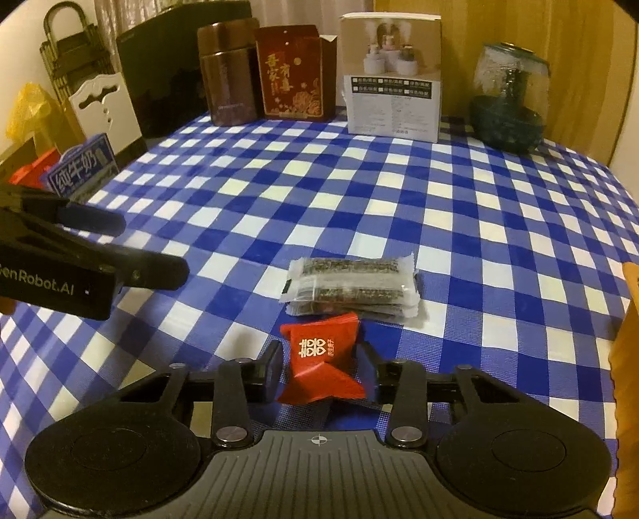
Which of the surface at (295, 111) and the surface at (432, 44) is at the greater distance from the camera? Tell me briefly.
The surface at (295, 111) is farther.
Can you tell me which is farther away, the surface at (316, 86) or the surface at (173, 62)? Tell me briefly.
I'd go with the surface at (173, 62).
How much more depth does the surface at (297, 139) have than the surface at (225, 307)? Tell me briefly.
I'd say 189 millimetres.
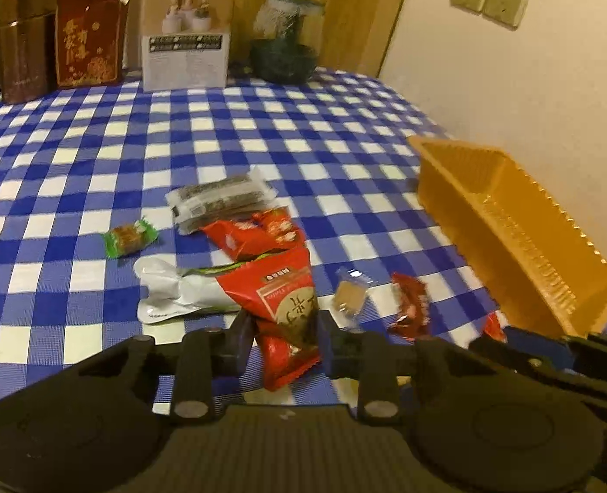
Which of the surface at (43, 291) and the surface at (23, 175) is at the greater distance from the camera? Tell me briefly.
The surface at (23, 175) is farther.
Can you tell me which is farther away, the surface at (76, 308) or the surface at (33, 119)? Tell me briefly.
I'd go with the surface at (33, 119).
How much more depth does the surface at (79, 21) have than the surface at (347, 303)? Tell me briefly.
I'd say 80 millimetres.
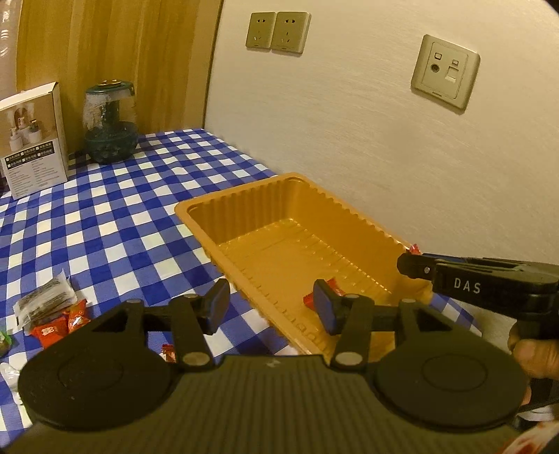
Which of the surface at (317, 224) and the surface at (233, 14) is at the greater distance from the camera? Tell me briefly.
The surface at (233, 14) is farther.
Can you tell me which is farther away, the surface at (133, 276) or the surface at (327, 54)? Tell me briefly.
I'd go with the surface at (327, 54).
